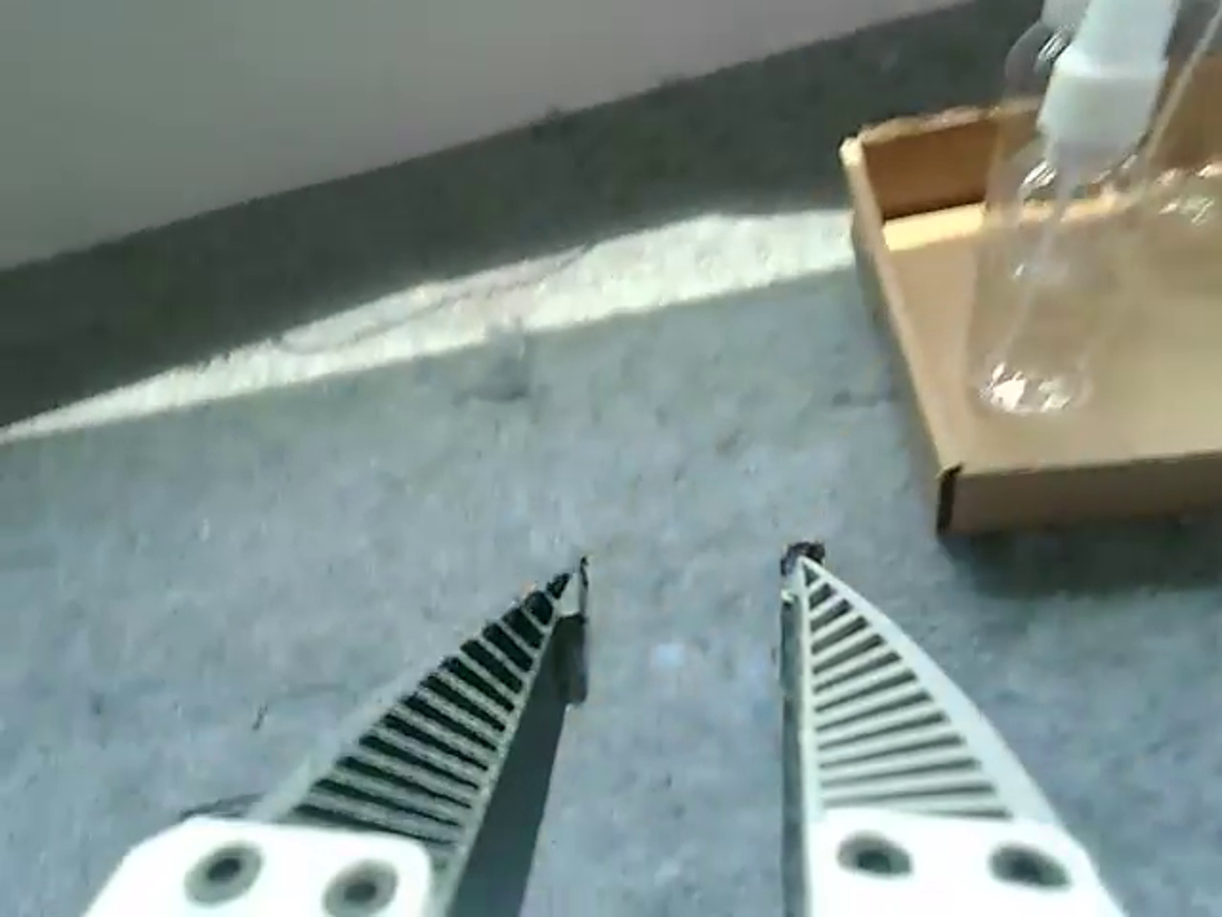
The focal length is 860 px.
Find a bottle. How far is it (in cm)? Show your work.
Location: (1058, 228)
Opposite edges: (987, 189), (1127, 214)
Apparent size = √((1127 − 987)² + (214 − 189)²) = 142 px
True size ≈ 3.8 cm
Distance from the camera = focal length × true size ÷ apparent size = 860 × 3.8 ÷ 142 = 23.0 cm
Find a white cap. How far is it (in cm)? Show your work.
Location: (1100, 100)
Opposite edges: (1056, 63), (1158, 90)
Apparent size = √((1158 − 1056)² + (90 − 63)²) = 106 px
True size ≈ 2.2 cm
Distance from the camera = focal length × true size ÷ apparent size = 860 × 2.2 ÷ 106 = 17.8 cm
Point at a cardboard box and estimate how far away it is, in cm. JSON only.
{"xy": [1152, 467], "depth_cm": 22.6}
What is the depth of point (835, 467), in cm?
28.7
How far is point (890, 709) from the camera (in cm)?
9.6
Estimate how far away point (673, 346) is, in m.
0.335
